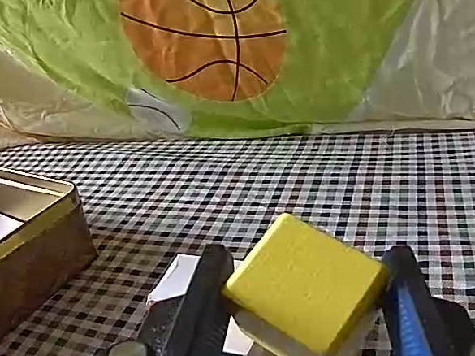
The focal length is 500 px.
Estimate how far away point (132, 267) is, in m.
0.303
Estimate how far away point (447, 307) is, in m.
0.091
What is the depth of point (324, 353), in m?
0.090
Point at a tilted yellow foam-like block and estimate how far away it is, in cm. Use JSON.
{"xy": [301, 290], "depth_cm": 9.8}
